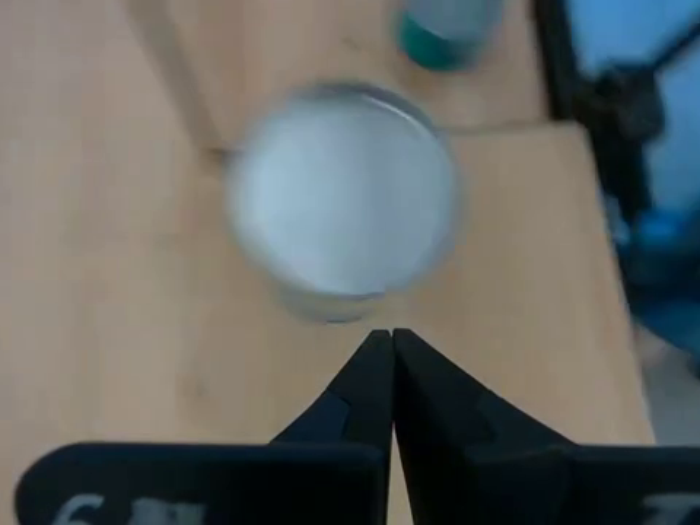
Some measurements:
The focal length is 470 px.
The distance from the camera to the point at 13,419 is 25.0 centimeters.
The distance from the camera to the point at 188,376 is 26.2 centimeters.
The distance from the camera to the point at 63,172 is 27.9 centimeters.
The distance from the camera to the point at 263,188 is 14.1 centimeters.
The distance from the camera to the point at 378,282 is 13.9 centimeters.
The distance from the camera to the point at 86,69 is 29.4 centimeters.
